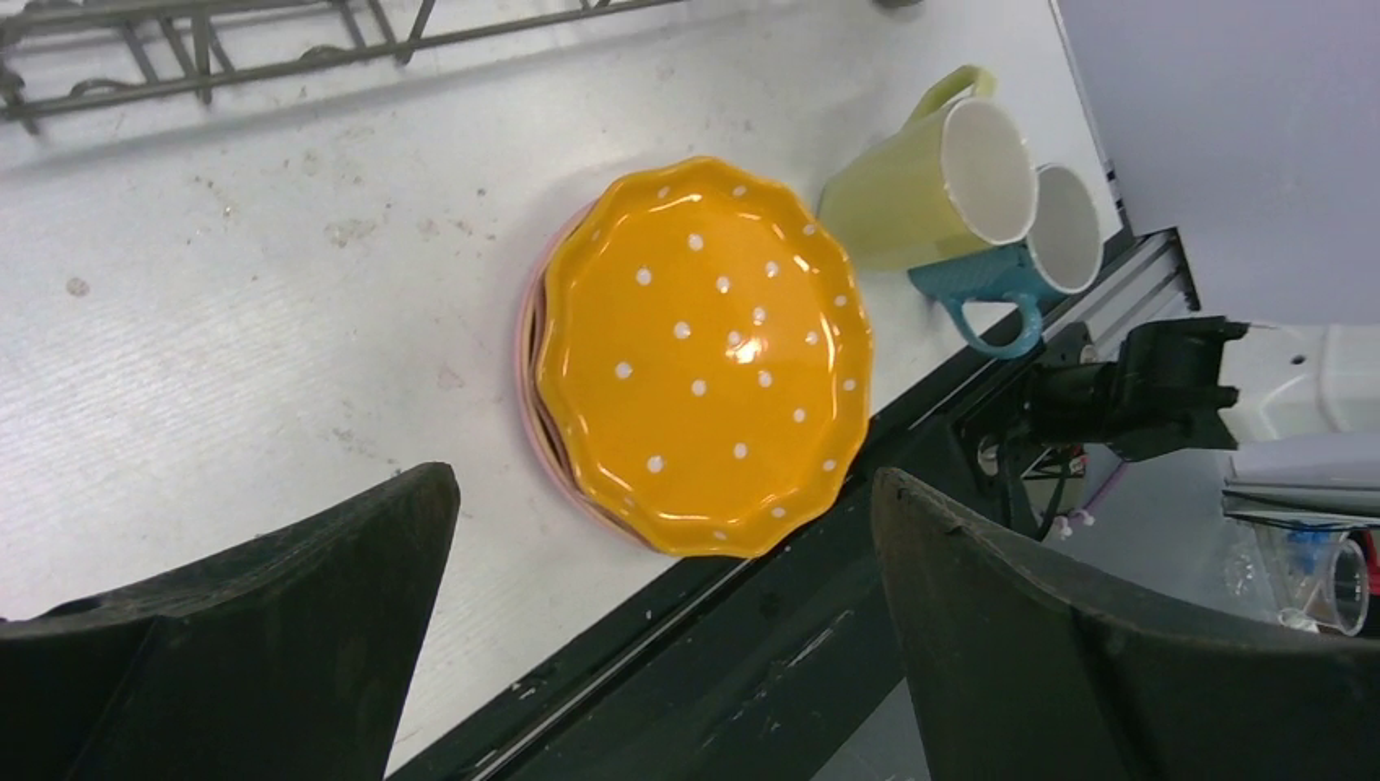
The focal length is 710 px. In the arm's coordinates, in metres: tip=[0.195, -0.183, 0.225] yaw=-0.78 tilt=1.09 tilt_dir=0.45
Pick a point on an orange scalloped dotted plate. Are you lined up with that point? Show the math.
Orange scalloped dotted plate: at (707, 345)
Where the gripper would land, going straight down: (432, 475)
Gap right in the image ≈ 0.119 m
Gap up in the image ≈ 0.066 m
Image right, in the arm's axes = (cos(yaw), sin(yaw)) = (cos(-0.78), sin(-0.78)) = (0.711, -0.703)
Image up, in the arm's axes = (-sin(yaw), cos(yaw)) = (0.703, 0.711)
Move = gap right · image right + gap up · image up = 0.119 · (0.711, -0.703) + 0.066 · (0.703, 0.711) = (0.131, -0.037) m
Goal = tip + move = (0.195, -0.183) + (0.131, -0.037) = (0.326, -0.220) m
Length of the move = √(0.131² + (-0.037)²) = 0.136 m
Lined up (within 0.02 m)? 0.136 ≥ 0.02, so no
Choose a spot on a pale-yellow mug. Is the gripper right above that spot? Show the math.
Pale-yellow mug: at (926, 202)
Where the gripper would land, going straight down: (432, 475)
Gap right in the image ≈ 0.225 m
Gap up in the image ≈ 0.147 m
Image right, in the arm's axes = (cos(yaw), sin(yaw)) = (cos(-0.78), sin(-0.78)) = (0.711, -0.703)
Image up, in the arm's axes = (-sin(yaw), cos(yaw)) = (0.703, 0.711)
Move = gap right · image right + gap up · image up = 0.225 · (0.711, -0.703) + 0.147 · (0.703, 0.711) = (0.263, -0.054) m
Goal = tip + move = (0.195, -0.183) + (0.263, -0.054) = (0.458, -0.237) m
Length of the move = √(0.263² + (-0.054)²) = 0.268 m
Lined up (within 0.02 m)? 0.268 ≥ 0.02, so no
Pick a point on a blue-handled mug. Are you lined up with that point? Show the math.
Blue-handled mug: at (1027, 272)
Where the gripper would land, going straight down: (432, 475)
Gap right in the image ≈ 0.315 m
Gap up in the image ≈ 0.123 m
Image right, in the arm's axes = (cos(yaw), sin(yaw)) = (cos(-0.78), sin(-0.78)) = (0.711, -0.703)
Image up, in the arm's axes = (-sin(yaw), cos(yaw)) = (0.703, 0.711)
Move = gap right · image right + gap up · image up = 0.315 · (0.711, -0.703) + 0.123 · (0.703, 0.711) = (0.310, -0.134) m
Goal = tip + move = (0.195, -0.183) + (0.310, -0.134) = (0.505, -0.317) m
Length of the move = √(0.310² + (-0.134)²) = 0.338 m
Lined up (within 0.02 m)? 0.338 ≥ 0.02, so no
